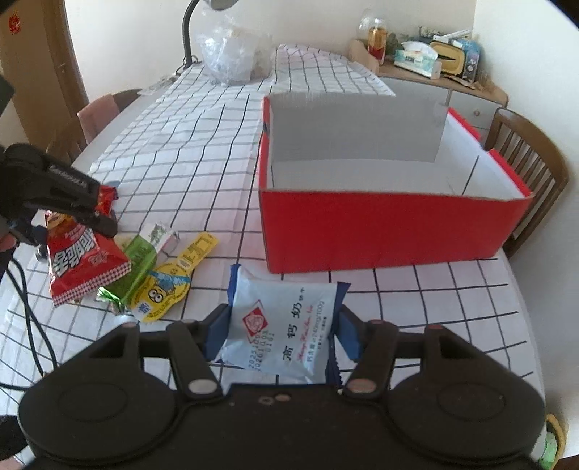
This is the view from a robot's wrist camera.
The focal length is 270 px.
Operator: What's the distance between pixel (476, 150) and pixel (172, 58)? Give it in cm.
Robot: About 118.2 centimetres
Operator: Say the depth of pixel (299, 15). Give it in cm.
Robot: About 78.7 centimetres
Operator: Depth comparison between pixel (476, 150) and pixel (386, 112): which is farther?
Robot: Pixel (386, 112)
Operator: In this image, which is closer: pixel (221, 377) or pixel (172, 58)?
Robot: Pixel (221, 377)
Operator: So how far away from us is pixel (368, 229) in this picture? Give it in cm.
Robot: About 21.9 centimetres
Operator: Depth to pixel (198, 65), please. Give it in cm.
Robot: About 80.6 centimetres
